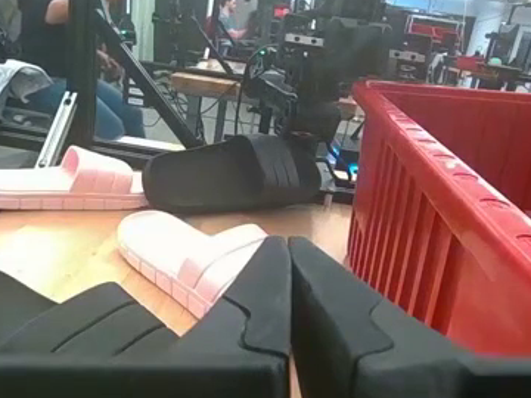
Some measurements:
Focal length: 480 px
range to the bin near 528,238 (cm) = 13
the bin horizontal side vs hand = right
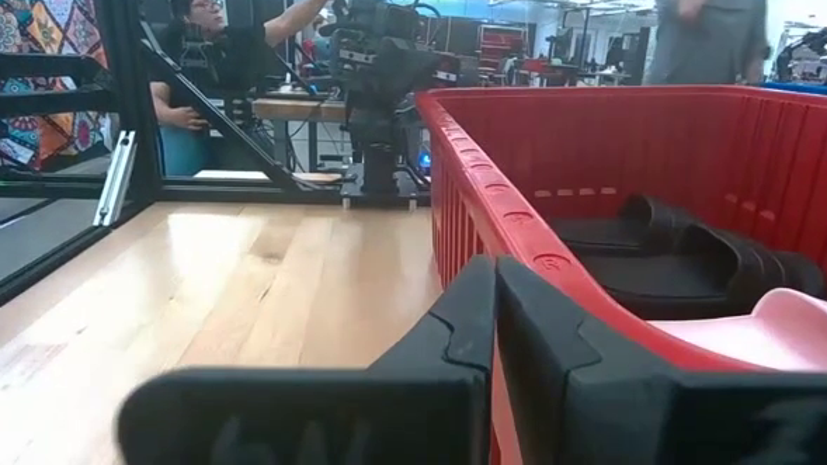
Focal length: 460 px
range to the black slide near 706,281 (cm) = 45
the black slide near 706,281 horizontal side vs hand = right
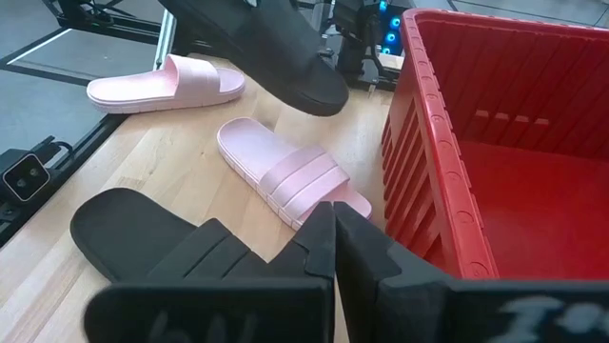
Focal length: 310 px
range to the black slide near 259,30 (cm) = 31
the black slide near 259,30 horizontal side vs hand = left
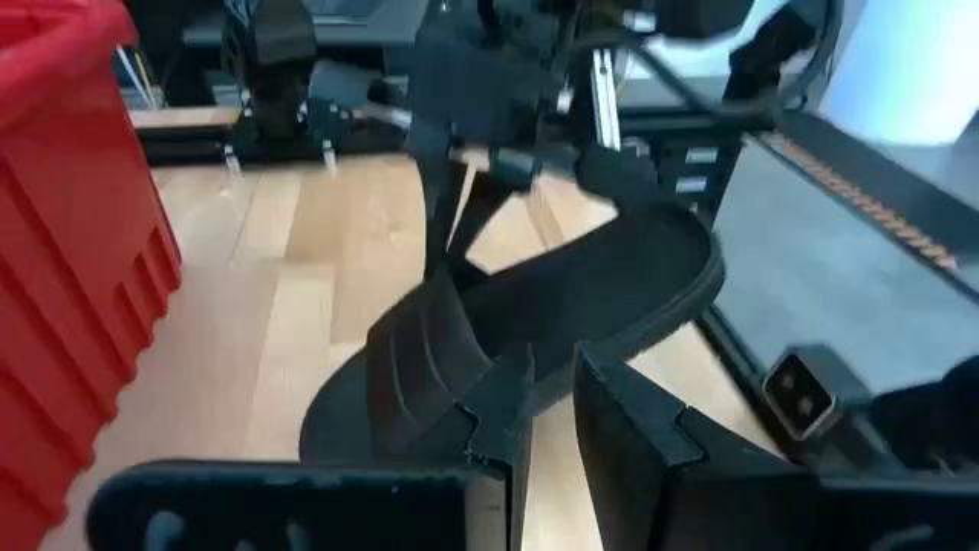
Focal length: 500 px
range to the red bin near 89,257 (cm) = 29
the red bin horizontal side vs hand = left
